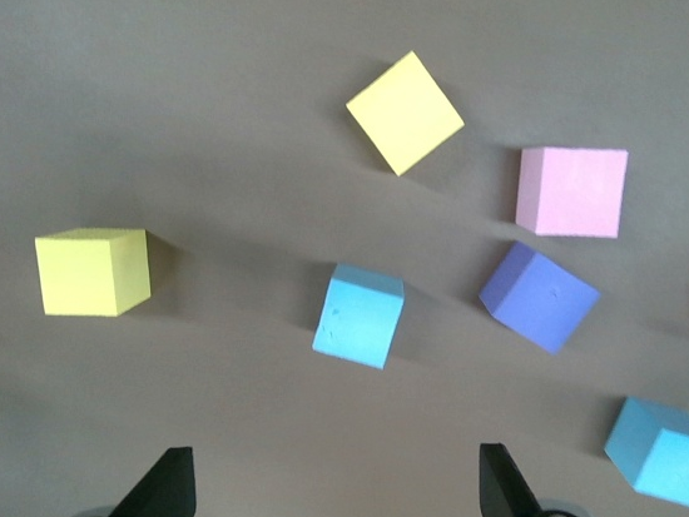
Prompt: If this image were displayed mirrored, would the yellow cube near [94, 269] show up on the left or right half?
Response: right

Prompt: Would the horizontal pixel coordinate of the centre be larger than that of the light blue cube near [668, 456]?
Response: no

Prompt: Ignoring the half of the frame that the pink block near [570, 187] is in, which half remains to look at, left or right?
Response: left

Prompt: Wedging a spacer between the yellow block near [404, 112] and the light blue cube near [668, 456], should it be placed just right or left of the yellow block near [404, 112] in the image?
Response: right

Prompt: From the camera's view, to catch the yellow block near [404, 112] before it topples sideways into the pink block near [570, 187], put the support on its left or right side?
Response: right

